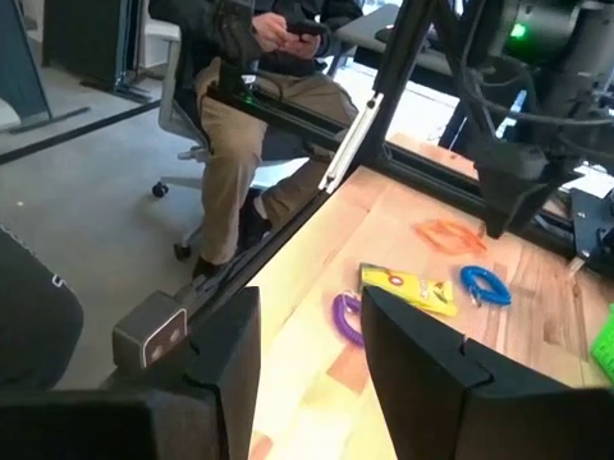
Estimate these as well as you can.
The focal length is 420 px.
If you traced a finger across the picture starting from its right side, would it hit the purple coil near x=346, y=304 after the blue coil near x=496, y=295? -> Yes.
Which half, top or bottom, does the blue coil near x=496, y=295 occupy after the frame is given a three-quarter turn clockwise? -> Top.
